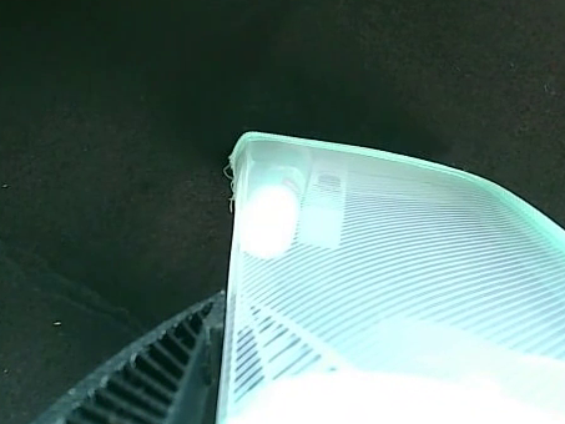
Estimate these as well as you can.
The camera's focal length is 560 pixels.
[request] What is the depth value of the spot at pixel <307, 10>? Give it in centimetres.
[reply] 25.0 cm.
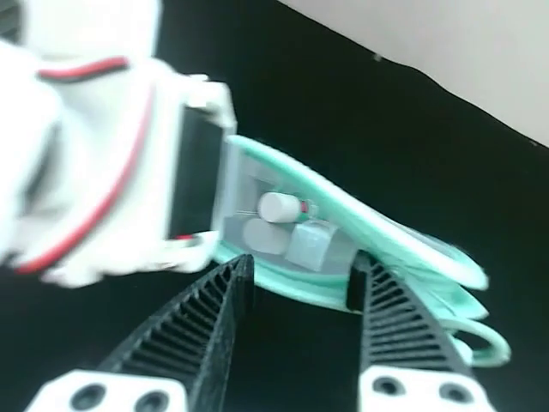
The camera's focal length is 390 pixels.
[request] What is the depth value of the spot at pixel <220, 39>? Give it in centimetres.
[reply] 44.1 cm.
